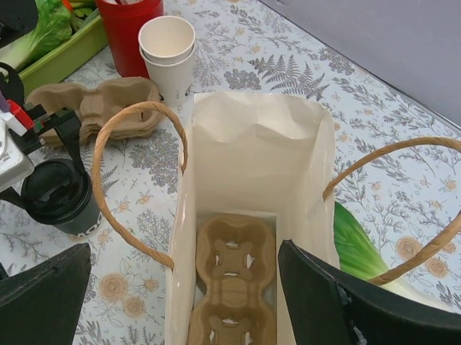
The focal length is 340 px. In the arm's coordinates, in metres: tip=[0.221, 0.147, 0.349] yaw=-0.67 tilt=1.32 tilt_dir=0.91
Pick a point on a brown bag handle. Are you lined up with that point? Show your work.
Brown bag handle: at (439, 142)
Spot straight below the gripper: (195, 326)
Error right in the image ≈ 0.127 m
Error up in the image ≈ 0.055 m
Image right, in the arm's axes = (cos(yaw), sin(yaw)) = (cos(-0.67), sin(-0.67)) = (0.784, -0.621)
Image up, in the arm's axes = (-sin(yaw), cos(yaw)) = (0.621, 0.784)
Move = error right × image right + error up × image up = 0.127 × (0.784, -0.621) + 0.055 × (0.621, 0.784) = (0.134, -0.036) m
Target = tip + move = (0.221, 0.147) + (0.134, -0.036) = (0.355, 0.111) m
Length of the move = √(0.134² + (-0.036)²) = 0.139 m
Lined up (within 0.02 m)? 0.139 ≥ 0.02, so no
